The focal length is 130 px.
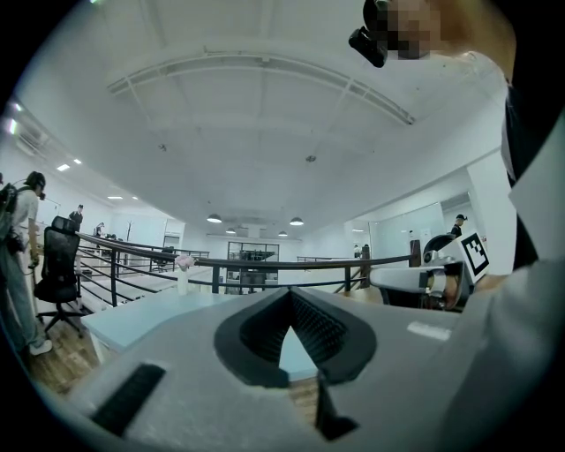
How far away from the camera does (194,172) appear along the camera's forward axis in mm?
3780

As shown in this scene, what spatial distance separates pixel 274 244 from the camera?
7.96 m

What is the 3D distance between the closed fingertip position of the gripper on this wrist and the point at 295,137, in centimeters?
337.2

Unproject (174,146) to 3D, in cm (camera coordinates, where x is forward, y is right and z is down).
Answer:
(265.1, -296.2, -205.1)

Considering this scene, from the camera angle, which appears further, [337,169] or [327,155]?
[337,169]

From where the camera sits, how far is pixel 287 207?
620.9 centimetres

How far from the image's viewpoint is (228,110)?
205.4 cm

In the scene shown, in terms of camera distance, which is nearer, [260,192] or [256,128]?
[256,128]

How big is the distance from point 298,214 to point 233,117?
5.07m

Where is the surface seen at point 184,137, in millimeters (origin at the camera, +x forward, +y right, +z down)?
(2453, -2478, -2118)

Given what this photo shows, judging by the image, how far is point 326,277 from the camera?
2.82 m

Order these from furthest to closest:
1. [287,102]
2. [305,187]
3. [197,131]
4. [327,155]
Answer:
[305,187], [327,155], [197,131], [287,102]

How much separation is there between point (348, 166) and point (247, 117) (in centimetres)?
299.2

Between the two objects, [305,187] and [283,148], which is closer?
[283,148]

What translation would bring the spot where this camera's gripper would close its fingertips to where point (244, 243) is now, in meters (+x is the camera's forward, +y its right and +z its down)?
(7.507, -2.446, 1.099)

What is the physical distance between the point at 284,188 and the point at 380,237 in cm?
419.6

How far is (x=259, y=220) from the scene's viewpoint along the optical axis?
292.77 inches

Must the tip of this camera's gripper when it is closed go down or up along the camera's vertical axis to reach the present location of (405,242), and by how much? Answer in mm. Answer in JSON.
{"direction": "down", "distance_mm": 566}

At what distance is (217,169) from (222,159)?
0.56 metres

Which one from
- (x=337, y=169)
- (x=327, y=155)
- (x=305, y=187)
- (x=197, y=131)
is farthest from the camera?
(x=305, y=187)

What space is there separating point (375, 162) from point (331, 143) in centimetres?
128.6

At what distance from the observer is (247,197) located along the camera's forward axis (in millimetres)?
5439

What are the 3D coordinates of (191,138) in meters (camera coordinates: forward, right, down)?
(2.530, -2.309, -2.099)

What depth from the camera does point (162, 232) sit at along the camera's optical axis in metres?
4.65

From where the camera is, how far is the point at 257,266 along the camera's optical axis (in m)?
1.22

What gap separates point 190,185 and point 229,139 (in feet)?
8.99

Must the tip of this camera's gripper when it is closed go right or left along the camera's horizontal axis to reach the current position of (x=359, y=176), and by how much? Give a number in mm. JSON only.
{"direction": "right", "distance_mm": 2133}
